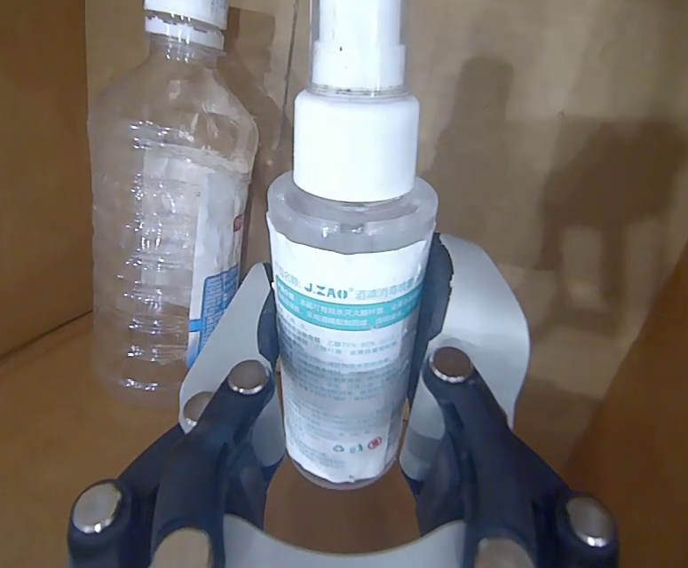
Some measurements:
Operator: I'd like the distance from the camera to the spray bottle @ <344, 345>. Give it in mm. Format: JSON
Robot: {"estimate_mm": 98}
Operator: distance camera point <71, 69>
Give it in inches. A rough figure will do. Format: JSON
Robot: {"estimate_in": 8}
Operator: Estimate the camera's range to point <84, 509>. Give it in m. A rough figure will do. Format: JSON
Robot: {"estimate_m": 0.07}
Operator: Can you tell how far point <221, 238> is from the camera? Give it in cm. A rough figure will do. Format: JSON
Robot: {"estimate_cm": 18}
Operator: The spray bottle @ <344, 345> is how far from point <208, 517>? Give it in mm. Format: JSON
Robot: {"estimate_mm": 45}
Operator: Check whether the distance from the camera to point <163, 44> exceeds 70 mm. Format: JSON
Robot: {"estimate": true}
